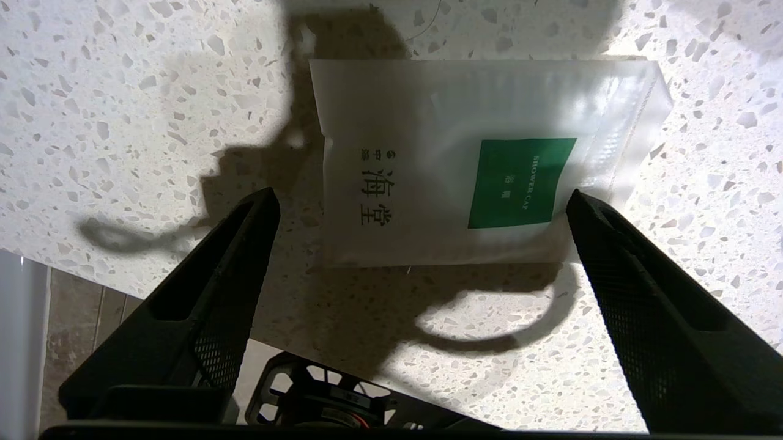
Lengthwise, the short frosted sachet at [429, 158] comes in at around 3.8 inches.
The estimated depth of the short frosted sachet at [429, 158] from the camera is 4.7 inches.
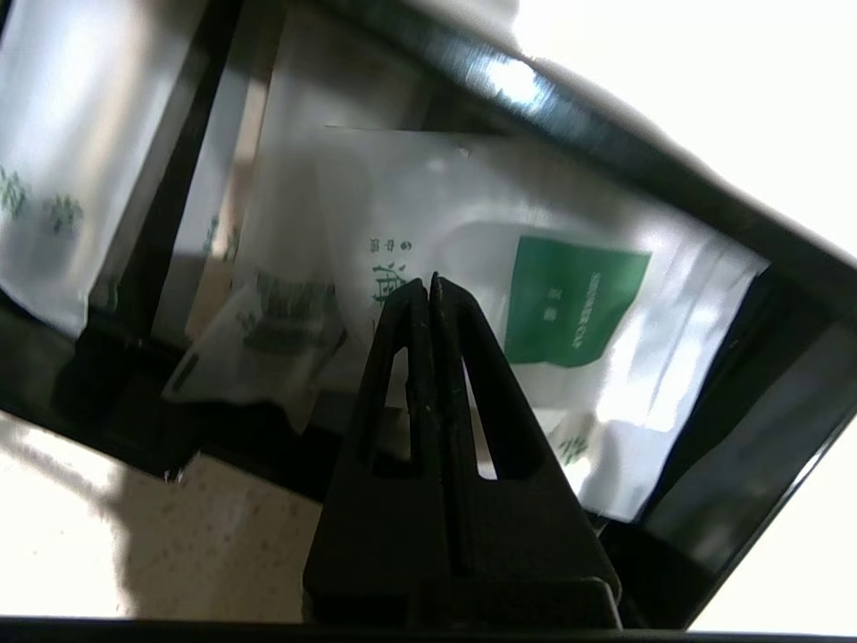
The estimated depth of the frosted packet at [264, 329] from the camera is 5.5 inches.
